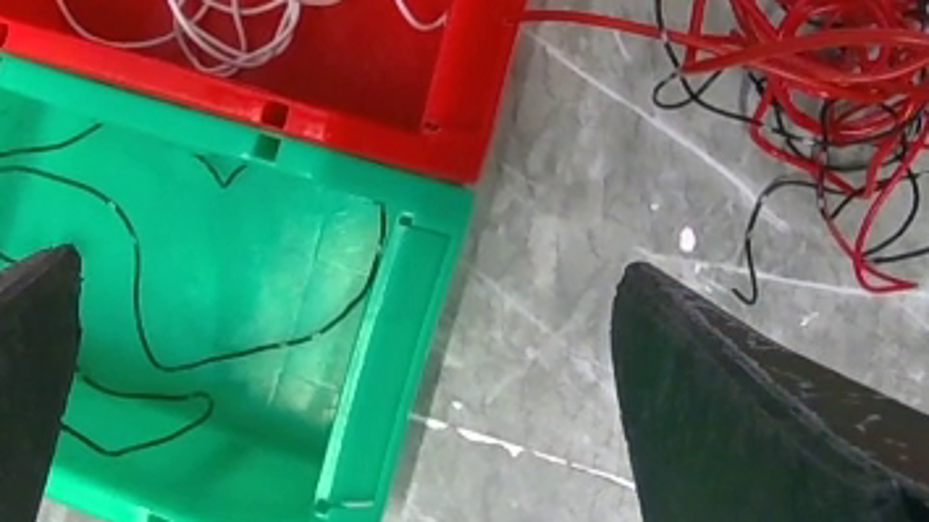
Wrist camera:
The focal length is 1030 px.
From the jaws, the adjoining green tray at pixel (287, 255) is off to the left as seen in the photo.
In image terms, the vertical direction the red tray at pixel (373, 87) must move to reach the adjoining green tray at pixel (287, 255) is down.
